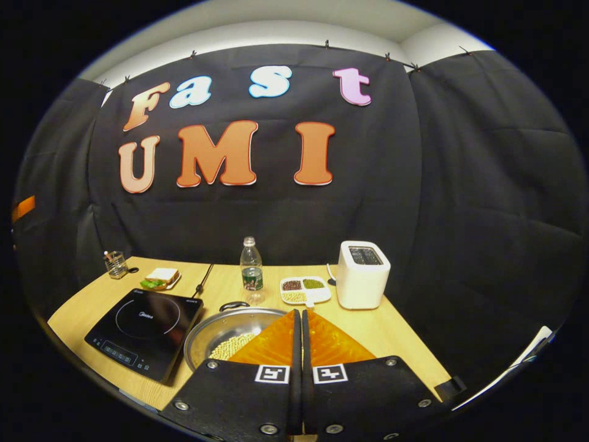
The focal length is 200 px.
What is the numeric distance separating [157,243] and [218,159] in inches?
21.58

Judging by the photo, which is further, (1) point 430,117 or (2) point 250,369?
(1) point 430,117

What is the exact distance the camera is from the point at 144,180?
727 millimetres

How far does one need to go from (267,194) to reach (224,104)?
1.708ft

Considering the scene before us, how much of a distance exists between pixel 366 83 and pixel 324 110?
0.330 m

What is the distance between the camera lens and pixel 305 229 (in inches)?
33.09

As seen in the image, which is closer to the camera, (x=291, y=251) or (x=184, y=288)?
(x=184, y=288)

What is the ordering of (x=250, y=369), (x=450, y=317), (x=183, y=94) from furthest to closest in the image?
1. (x=183, y=94)
2. (x=450, y=317)
3. (x=250, y=369)

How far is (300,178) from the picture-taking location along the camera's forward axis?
0.796 meters

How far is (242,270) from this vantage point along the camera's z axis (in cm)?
49.5

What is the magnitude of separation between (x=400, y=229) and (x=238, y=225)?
2.460 feet

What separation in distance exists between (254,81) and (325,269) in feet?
3.254

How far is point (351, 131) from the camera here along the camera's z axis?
0.765m

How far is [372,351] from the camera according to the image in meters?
0.314

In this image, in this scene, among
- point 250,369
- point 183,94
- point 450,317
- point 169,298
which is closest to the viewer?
point 250,369

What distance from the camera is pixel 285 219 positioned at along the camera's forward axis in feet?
2.702

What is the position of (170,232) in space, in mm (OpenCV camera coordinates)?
(-582, 56, 788)

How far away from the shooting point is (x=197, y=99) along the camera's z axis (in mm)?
674

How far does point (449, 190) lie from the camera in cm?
63.8

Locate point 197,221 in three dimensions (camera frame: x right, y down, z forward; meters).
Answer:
(-0.422, -0.001, 0.787)

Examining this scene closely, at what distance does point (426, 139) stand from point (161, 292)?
132.8 cm

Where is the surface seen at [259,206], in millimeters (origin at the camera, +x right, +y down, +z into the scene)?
(-143, -68, 801)

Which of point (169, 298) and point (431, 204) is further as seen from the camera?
point (431, 204)
